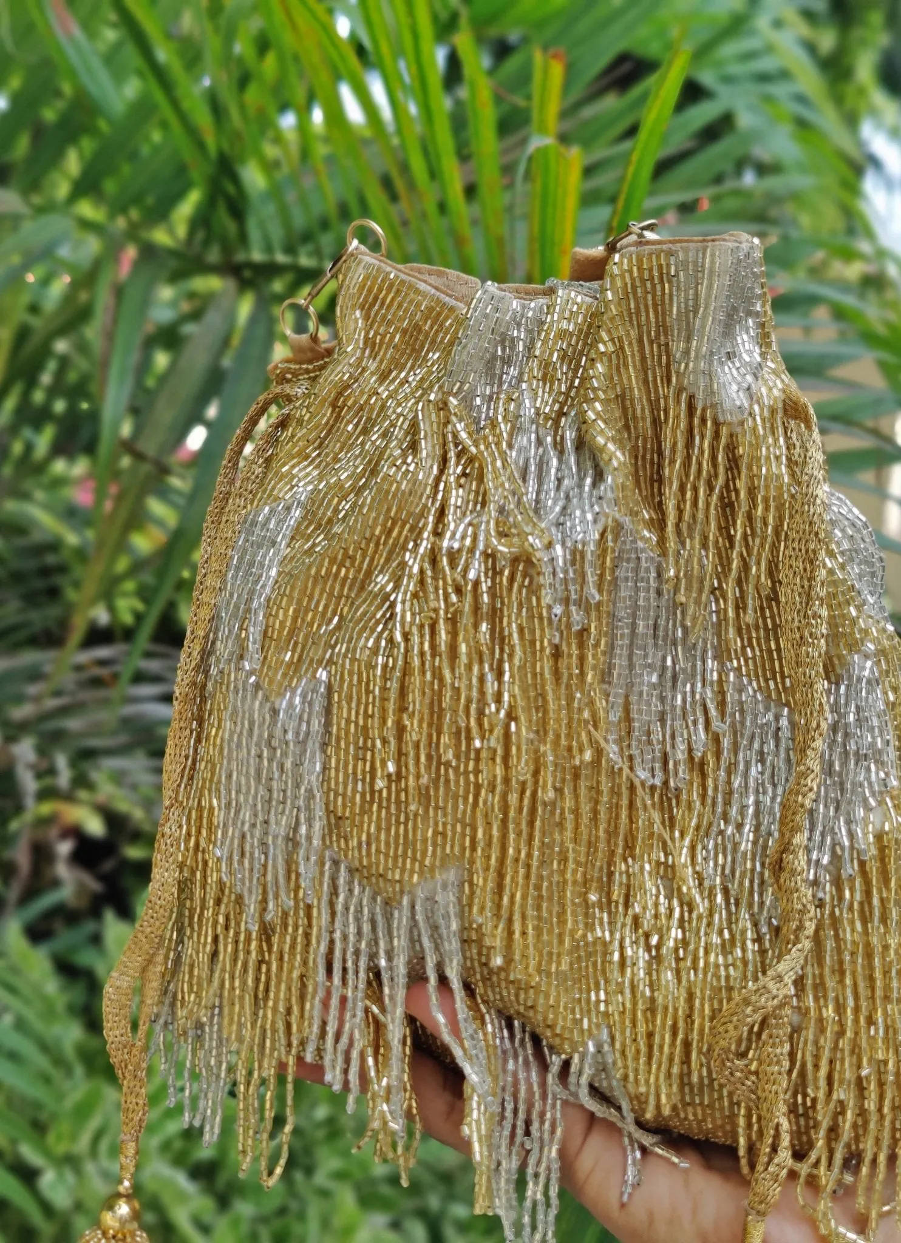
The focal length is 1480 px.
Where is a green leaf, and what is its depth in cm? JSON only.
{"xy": [149, 454], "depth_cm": 82.6}
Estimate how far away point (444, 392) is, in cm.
61.7
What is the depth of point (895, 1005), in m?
0.563
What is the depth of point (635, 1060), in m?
0.581
